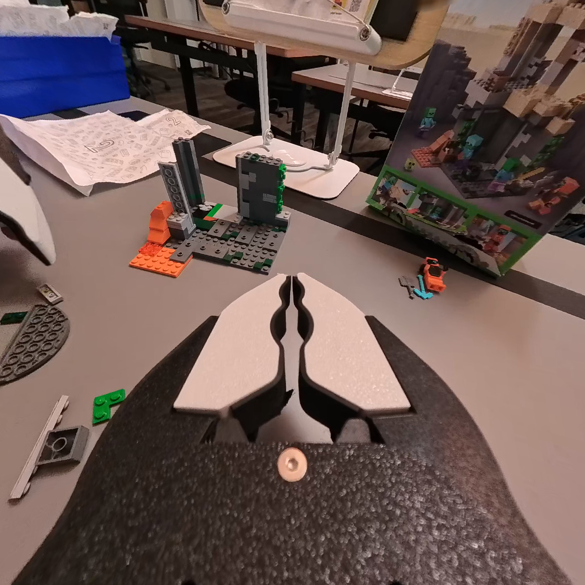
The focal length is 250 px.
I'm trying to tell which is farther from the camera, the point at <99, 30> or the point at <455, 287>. point at <99, 30>
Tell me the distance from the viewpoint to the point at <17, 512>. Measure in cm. 12.0
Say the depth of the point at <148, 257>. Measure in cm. 23.9
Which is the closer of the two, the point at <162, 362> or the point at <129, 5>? point at <162, 362>
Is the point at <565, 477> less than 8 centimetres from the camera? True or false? False
